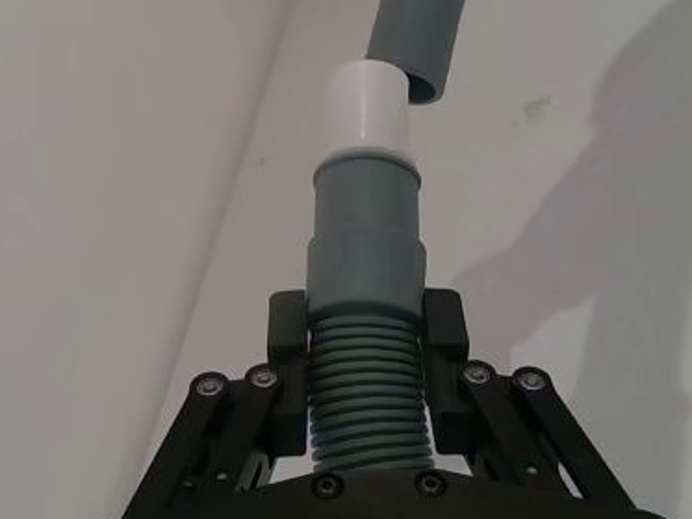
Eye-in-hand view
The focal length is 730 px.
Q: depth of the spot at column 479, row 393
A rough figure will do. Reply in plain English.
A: Measured from the camera, the spot at column 479, row 393 is 142 mm away.
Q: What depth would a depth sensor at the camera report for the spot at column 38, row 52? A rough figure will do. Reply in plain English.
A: The distance between the camera and the spot at column 38, row 52 comes out to 570 mm.
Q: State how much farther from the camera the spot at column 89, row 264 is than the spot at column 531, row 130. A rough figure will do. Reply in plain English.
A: With the spot at column 531, row 130 set to zero depth, the spot at column 89, row 264 sits at 133 mm.
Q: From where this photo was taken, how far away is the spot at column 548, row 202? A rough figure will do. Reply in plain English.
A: The distance between the lens and the spot at column 548, row 202 is 380 mm.
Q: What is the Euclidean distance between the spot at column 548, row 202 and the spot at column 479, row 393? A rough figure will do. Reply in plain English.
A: Straight-line distance, the spot at column 548, row 202 to the spot at column 479, row 393: 257 mm.
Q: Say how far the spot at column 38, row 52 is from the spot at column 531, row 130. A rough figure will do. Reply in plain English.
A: distance from the spot at column 38, row 52 to the spot at column 531, row 130 is roughly 392 mm
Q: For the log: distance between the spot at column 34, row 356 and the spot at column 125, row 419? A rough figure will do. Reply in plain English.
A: The segment joining the spot at column 34, row 356 and the spot at column 125, row 419 has a length of 83 mm.
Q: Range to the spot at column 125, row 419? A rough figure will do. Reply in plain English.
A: The spot at column 125, row 419 sits 542 mm from the camera.
